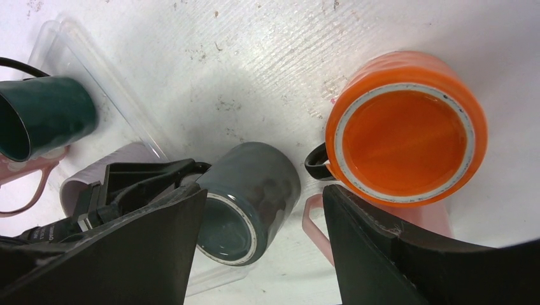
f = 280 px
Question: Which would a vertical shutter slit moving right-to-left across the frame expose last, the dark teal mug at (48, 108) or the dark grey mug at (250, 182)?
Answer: the dark teal mug

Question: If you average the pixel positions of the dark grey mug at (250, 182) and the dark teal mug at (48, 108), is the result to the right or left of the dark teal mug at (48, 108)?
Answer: right

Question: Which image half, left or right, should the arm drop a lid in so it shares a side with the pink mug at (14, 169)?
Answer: left

